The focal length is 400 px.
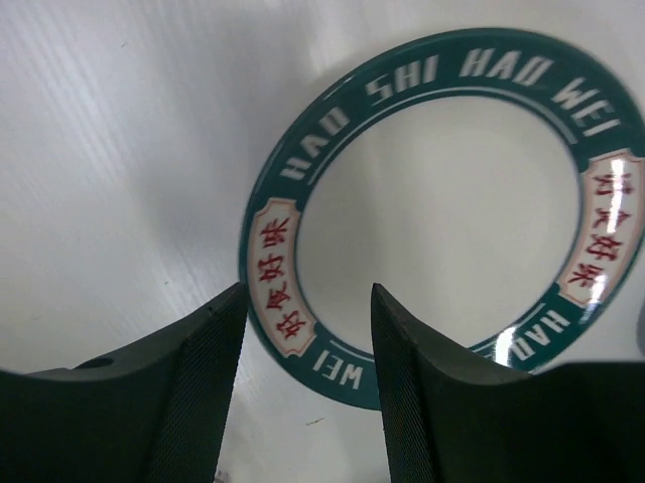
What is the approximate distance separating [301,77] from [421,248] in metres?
0.10

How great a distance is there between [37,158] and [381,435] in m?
0.26

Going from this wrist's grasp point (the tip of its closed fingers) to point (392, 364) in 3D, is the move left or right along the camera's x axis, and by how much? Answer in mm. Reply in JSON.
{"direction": "right", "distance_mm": 23}

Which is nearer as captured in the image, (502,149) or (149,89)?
(149,89)

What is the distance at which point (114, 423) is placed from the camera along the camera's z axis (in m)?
0.06

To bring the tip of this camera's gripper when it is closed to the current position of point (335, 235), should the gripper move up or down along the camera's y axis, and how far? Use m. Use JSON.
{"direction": "up", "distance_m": 0.021}

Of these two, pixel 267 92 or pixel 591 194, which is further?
pixel 591 194

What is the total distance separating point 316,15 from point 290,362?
0.566 ft

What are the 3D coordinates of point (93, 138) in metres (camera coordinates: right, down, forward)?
(-0.096, -0.045, 0.164)

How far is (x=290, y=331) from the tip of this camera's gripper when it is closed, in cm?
7.8

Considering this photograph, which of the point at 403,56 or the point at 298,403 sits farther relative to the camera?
the point at 298,403

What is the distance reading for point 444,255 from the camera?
0.701ft

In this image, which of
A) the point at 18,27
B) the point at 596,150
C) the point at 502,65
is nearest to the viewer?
the point at 18,27

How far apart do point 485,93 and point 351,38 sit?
66mm

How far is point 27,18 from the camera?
0.14 meters

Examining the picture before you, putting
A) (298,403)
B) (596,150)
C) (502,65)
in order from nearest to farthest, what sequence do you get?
(502,65), (596,150), (298,403)

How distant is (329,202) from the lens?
0.19 m

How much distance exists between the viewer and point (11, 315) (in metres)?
0.20

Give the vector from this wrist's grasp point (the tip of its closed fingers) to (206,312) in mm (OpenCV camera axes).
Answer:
(-26, 2, -42)

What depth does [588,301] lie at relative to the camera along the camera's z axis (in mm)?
242

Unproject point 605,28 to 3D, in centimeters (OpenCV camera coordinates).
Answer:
(12.3, -9.5, 17.1)

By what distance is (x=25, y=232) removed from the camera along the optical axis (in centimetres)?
17.9

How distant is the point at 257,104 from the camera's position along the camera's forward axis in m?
0.17

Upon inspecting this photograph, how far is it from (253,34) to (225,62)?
1.6 centimetres

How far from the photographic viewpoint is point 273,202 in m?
0.18

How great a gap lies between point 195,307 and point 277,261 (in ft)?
0.17

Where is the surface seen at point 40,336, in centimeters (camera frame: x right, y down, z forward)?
(-14.7, 4.8, 20.4)
